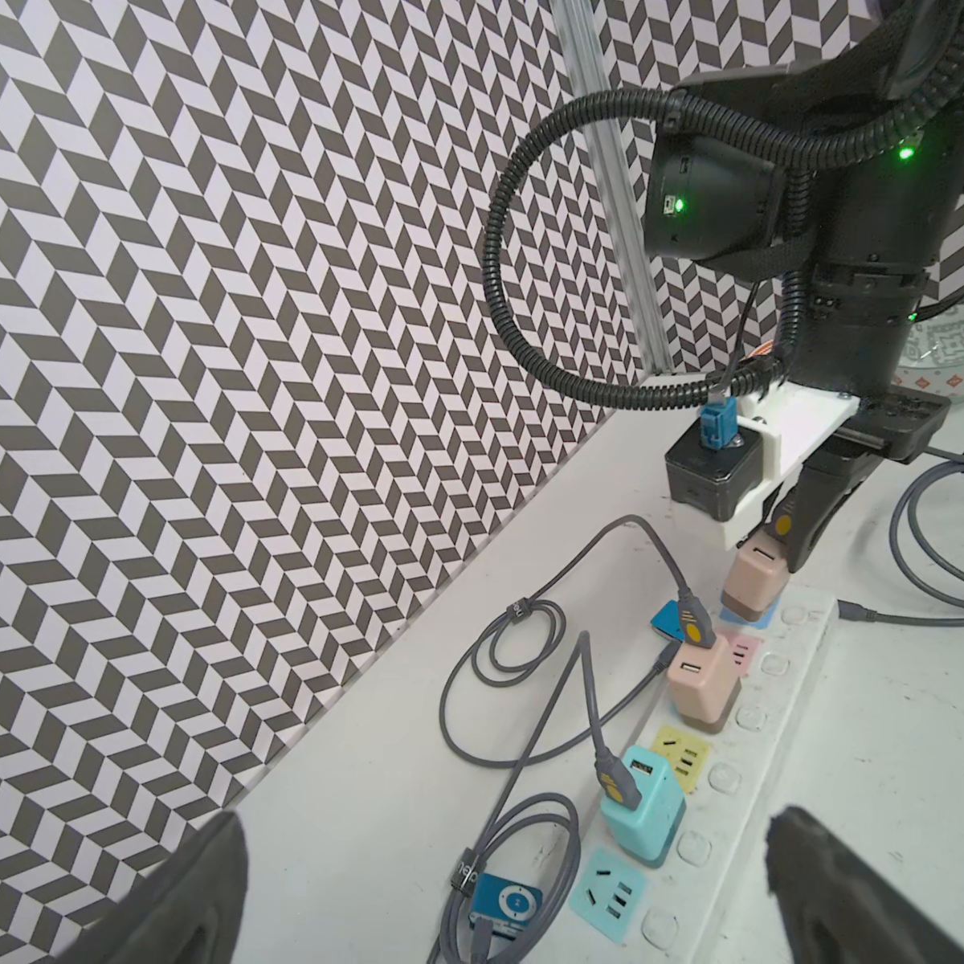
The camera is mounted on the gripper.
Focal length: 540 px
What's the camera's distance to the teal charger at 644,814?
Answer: Roughly 28.7 centimeters
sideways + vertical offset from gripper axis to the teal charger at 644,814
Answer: 8.5 centimeters right and 17.2 centimeters down
